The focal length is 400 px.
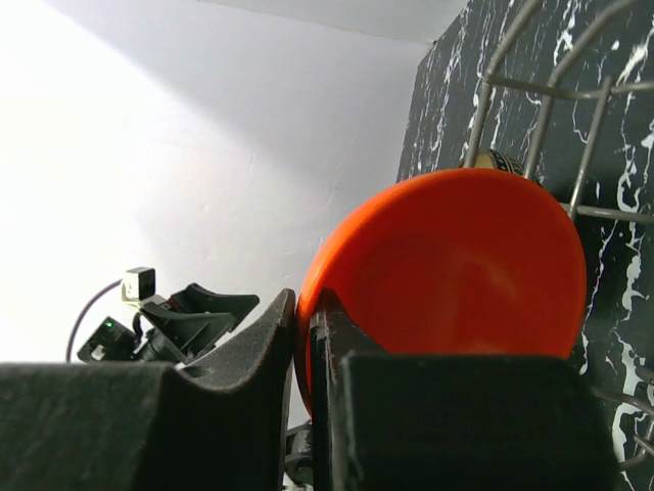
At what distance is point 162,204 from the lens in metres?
0.907

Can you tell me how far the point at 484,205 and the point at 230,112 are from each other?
82.4cm

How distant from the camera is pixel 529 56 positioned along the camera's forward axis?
36.6 centimetres

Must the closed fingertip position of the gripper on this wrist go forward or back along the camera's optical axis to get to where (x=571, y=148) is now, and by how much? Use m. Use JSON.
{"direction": "forward", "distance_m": 0.132}

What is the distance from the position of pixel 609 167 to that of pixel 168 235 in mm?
868

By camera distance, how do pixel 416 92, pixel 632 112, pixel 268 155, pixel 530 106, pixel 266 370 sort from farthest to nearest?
pixel 268 155 → pixel 416 92 → pixel 530 106 → pixel 632 112 → pixel 266 370

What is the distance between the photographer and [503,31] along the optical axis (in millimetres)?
435

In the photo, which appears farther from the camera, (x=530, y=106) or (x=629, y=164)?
(x=530, y=106)

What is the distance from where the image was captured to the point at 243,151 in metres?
0.886

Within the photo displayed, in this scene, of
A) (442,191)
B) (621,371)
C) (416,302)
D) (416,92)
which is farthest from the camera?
(416,92)

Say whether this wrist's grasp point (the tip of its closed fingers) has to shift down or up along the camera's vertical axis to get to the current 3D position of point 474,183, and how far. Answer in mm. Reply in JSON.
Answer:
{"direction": "up", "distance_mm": 39}

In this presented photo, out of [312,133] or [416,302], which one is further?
[312,133]

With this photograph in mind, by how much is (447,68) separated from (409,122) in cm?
21.2

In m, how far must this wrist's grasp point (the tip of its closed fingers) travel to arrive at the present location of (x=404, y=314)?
0.044

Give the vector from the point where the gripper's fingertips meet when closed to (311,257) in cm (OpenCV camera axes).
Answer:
(-3.0, 0.2, 78.4)

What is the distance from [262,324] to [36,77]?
102.4 centimetres

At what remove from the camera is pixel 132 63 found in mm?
843

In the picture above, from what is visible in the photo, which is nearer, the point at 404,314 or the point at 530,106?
the point at 404,314

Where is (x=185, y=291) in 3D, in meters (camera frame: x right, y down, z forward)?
(-0.219, 0.064, 0.617)

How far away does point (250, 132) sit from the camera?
878mm

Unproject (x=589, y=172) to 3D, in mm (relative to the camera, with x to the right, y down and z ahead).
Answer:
(171, -50, 260)

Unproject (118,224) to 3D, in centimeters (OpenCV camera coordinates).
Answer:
(-48.0, -5.7, 91.4)

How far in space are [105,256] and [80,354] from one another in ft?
1.406

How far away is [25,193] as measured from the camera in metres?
0.889

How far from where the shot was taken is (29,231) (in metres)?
0.908

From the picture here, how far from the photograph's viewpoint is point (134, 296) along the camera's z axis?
1.827ft

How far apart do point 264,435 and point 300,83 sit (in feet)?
2.869
